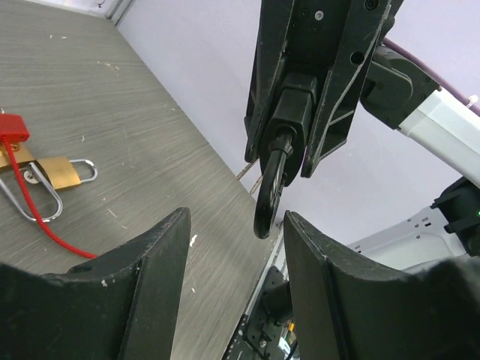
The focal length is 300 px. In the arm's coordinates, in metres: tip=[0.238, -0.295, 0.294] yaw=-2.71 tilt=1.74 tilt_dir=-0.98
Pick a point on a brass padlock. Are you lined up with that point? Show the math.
Brass padlock: at (22, 154)
Going straight down, the gripper lands at: (235, 214)
Offset right in the picture ≈ -0.135 m
Offset up in the picture ≈ 0.201 m
Picture right, in the arm's axes = (cos(yaw), sin(yaw)) = (cos(-2.71), sin(-2.71)) = (-0.908, -0.418)
Picture up, in the arm's axes = (-sin(yaw), cos(yaw)) = (0.418, -0.908)
Move = offset right × picture right + offset up × picture up = -0.135 × (-0.908, -0.418) + 0.201 × (0.418, -0.908) = (0.207, -0.126) m
Target = tip + move = (0.238, -0.295) + (0.207, -0.126) = (0.445, -0.421) m
Length of the move = √(0.207² + (-0.126)²) = 0.242 m
Lined up (within 0.02 m)? 0.242 ≥ 0.02, so no
